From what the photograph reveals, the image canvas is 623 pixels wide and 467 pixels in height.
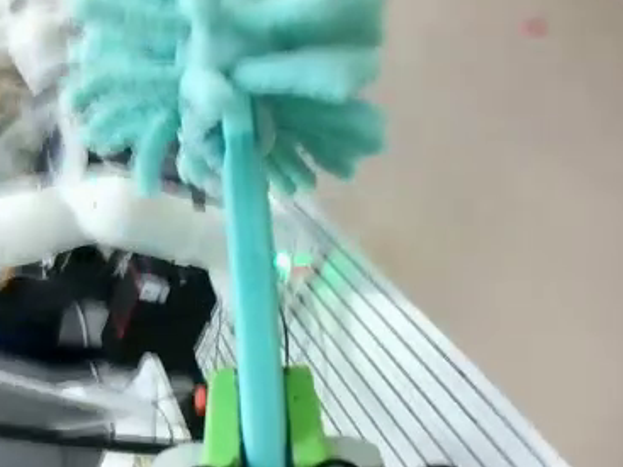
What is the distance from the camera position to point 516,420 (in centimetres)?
65.6

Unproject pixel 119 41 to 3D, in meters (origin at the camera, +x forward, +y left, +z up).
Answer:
(0.144, 0.048, 0.049)

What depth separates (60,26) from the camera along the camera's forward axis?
1.015 metres

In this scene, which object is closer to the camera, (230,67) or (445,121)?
(230,67)

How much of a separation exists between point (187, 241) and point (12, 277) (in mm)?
1856

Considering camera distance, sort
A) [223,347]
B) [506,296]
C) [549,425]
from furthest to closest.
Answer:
[223,347]
[506,296]
[549,425]

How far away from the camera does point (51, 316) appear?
2780mm

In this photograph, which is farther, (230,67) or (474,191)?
(474,191)

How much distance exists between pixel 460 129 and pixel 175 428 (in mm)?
767

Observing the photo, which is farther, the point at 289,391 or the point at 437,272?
the point at 437,272

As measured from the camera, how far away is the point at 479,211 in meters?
0.597

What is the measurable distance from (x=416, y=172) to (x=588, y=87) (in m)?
0.226

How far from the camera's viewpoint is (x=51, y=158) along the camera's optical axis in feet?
9.119

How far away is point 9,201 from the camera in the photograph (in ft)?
2.742

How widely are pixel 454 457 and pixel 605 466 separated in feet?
1.015

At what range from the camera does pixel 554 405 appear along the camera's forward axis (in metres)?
0.478

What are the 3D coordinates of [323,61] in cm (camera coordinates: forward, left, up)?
(13.7, -0.3, 3.9)

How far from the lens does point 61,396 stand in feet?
2.899

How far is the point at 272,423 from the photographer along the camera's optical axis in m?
0.123

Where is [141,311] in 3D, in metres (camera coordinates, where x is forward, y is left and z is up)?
(2.404, 0.688, -0.320)

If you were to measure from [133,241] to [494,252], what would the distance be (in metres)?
0.543

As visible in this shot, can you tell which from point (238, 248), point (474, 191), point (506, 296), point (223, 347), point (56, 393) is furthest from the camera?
point (223, 347)

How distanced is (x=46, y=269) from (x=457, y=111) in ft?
7.534
